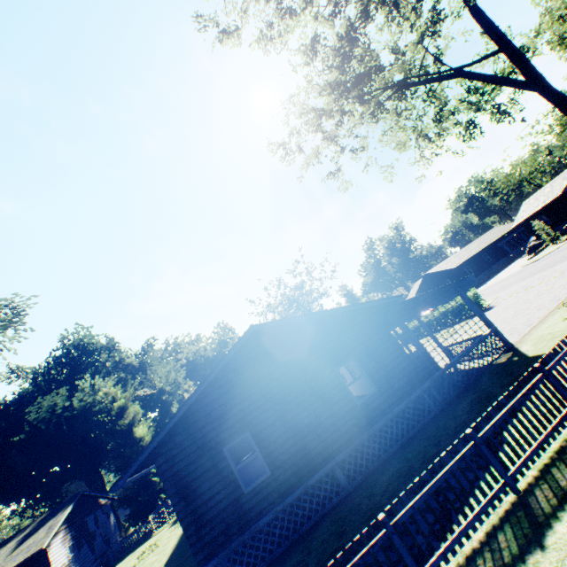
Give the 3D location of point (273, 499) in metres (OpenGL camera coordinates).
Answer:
(-0.34, -7.24, -9.52)

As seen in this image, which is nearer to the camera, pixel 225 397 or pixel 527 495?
pixel 527 495

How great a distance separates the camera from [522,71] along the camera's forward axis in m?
12.5

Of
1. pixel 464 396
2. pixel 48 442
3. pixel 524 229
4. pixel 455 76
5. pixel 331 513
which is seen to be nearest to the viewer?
pixel 331 513

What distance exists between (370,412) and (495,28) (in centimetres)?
1704

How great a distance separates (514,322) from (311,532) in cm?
1500

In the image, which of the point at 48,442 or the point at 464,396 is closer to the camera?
the point at 464,396

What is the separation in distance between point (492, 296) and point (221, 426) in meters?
28.8

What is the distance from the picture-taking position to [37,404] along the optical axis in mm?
34406

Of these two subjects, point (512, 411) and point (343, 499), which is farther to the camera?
point (343, 499)

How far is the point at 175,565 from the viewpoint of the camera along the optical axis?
46.5 ft

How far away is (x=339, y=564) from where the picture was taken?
6.82 metres

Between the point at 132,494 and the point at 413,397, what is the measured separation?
3126 cm

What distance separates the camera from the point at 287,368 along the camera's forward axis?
11.3 m

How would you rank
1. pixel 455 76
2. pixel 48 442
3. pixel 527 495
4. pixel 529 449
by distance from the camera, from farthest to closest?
pixel 48 442 > pixel 455 76 > pixel 529 449 > pixel 527 495

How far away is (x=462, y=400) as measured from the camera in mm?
10836

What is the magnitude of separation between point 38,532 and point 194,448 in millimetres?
24129

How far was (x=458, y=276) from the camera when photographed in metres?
48.4

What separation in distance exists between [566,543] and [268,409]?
8021mm

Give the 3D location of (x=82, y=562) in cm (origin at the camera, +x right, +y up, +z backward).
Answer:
(-1609, -2234, -2273)

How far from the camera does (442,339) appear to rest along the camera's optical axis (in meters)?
24.1

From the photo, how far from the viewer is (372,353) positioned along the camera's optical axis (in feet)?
39.1

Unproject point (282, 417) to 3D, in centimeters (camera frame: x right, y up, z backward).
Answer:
(-5, -500, -1055)
